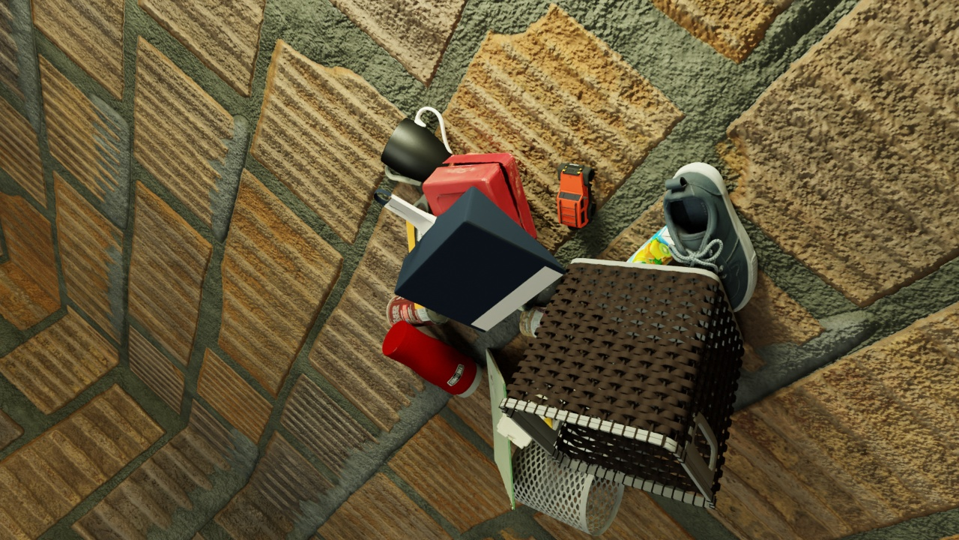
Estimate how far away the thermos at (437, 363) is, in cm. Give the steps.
Opposite edges: (386, 334), (478, 385)
Physical span parallel to the image plane ≈ 21.2 cm
Span in the image = √((478 - 386)² + (385 - 334)²) = 105 px
Focal length ≈ 690 px
Distance from the camera = focal length × physical span / span in the image = 690 × 21.2 / 105 = 139.3 cm
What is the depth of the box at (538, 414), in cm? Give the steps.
Opposite edges: (486, 356), (579, 429)
Physical span parallel to the image plane ≈ 20.4 cm
Span in the image = √((579 - 486)² + (429 - 356)²) = 118 px
Distance from the camera = focal length × physical span / span in the image = 690 × 20.4 / 118 = 119.3 cm
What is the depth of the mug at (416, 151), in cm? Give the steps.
Opposite edges: (386, 175), (443, 121)
Physical span parallel to the image plane ≈ 12.7 cm
Span in the image = √((443 - 386)² + (175 - 121)²) = 79 px
Distance from the camera = focal length × physical span / span in the image = 690 × 12.7 / 79 = 110.9 cm
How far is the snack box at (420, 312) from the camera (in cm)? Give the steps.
Opposite edges: (386, 316), (447, 318)
Physical span parallel to the image plane ≈ 12.1 cm
Span in the image = √((447 - 386)² + (318 - 316)²) = 61 px
Distance from the camera = focal length × physical span / span in the image = 690 × 12.1 / 61 = 136.9 cm
